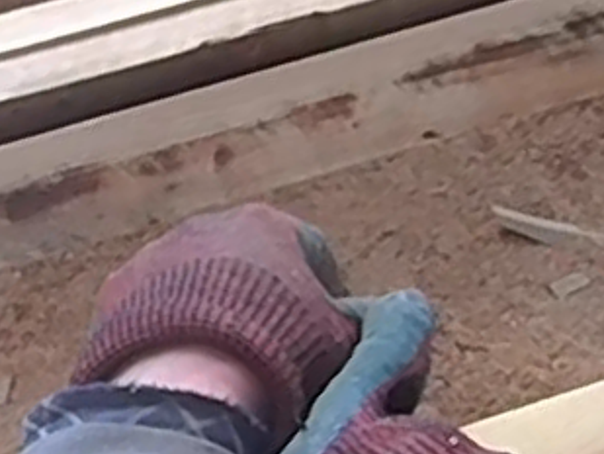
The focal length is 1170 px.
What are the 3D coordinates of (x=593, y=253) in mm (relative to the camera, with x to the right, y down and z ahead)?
(262, 25, 1080)

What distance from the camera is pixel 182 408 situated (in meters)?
0.38

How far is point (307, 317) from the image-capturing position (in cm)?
43.3

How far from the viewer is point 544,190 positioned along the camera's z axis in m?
1.12

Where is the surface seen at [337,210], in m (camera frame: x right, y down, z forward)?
(0.033, -0.015, 1.115)

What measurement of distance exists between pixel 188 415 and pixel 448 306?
2.325ft

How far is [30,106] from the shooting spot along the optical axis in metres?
0.52

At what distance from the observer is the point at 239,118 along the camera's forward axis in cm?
53.0

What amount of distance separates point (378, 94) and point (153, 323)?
18.7cm

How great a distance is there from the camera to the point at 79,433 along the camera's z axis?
0.38m

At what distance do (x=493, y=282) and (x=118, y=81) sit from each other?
612mm

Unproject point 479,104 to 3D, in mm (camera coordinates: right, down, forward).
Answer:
(81, -55, 549)

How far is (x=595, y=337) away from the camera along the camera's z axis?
1.05 m

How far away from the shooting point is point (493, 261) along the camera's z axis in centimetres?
108.4

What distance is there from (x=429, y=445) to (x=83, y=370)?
0.416ft

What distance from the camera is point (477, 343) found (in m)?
1.04
